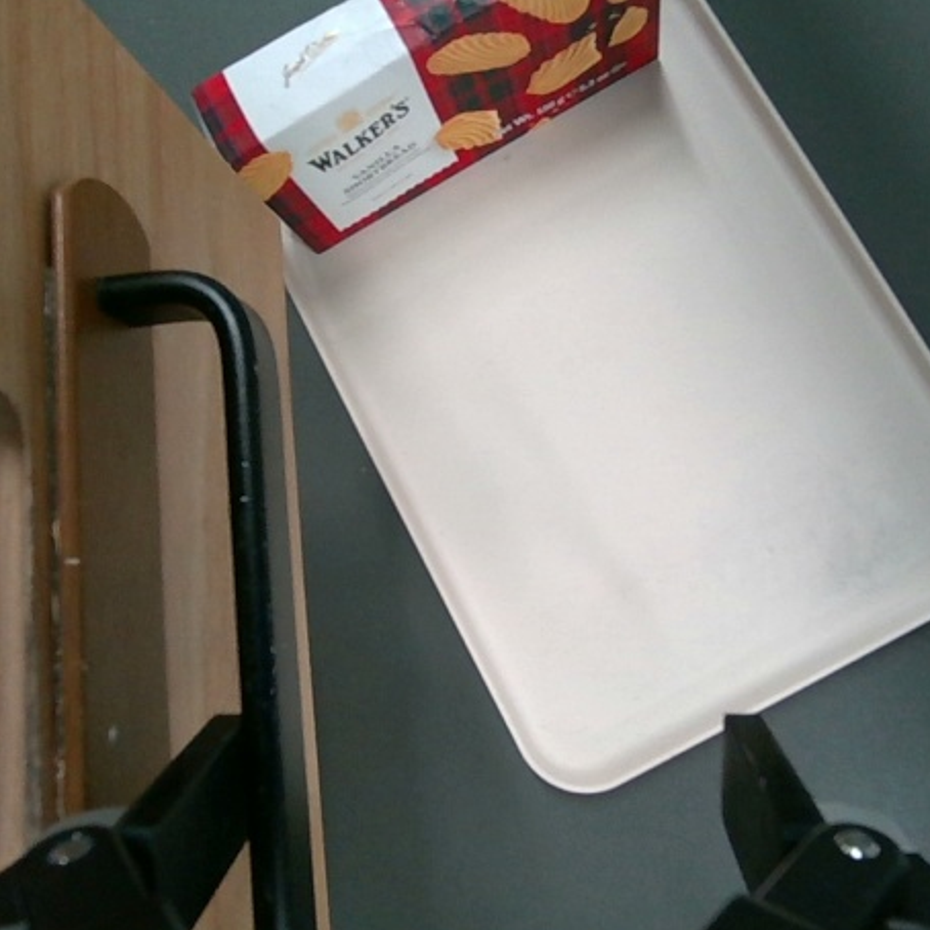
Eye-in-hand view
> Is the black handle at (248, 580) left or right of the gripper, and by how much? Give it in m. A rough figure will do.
0.04 to the left
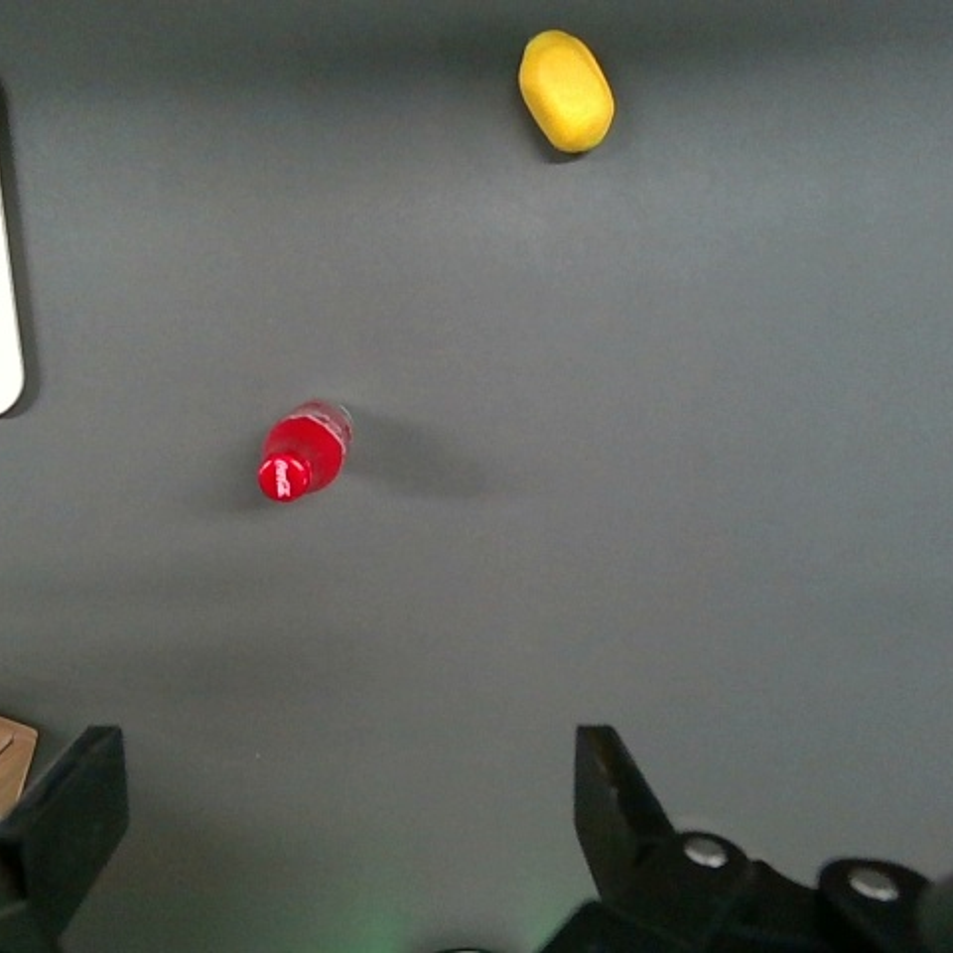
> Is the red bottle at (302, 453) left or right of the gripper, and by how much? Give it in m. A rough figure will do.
0.04 to the left
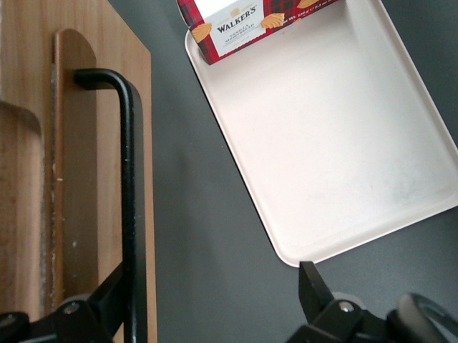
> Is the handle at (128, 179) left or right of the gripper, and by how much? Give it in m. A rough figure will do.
0.04 to the left
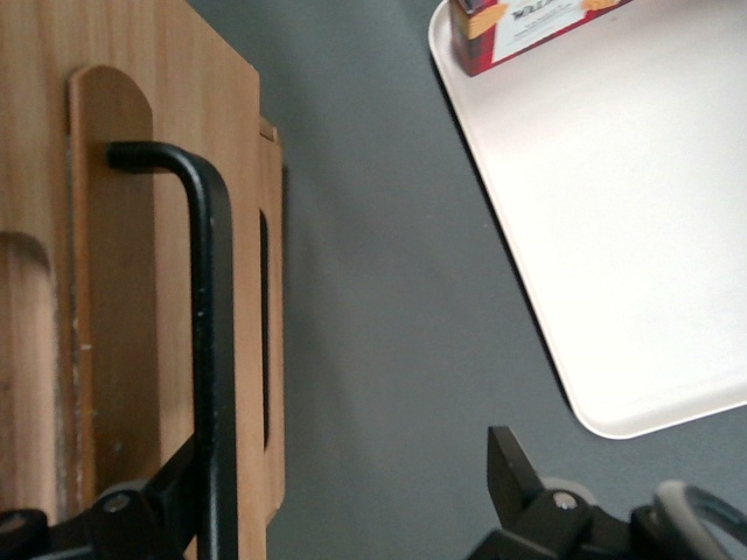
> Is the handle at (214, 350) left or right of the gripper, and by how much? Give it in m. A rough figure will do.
0.04 to the left
